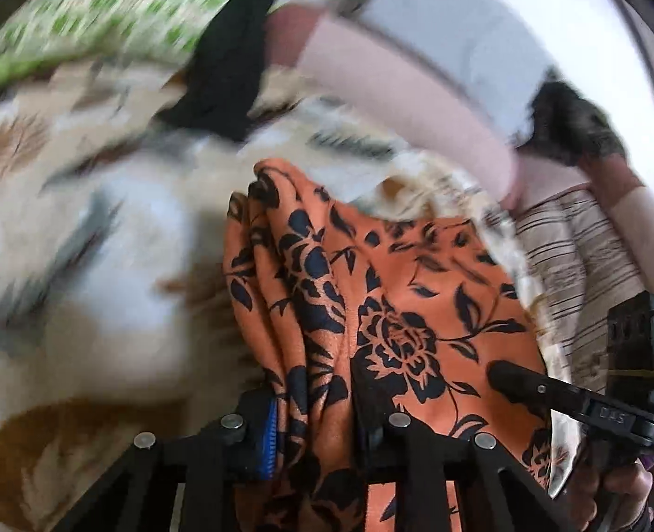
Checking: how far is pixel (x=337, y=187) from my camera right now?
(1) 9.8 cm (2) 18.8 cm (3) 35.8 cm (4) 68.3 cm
3

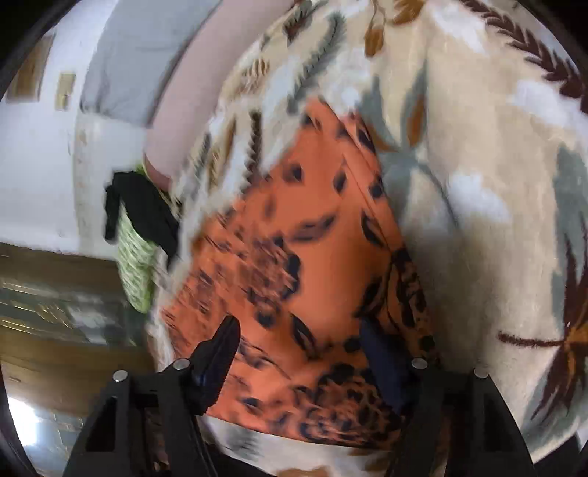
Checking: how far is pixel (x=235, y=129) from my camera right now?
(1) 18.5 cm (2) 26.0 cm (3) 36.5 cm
3

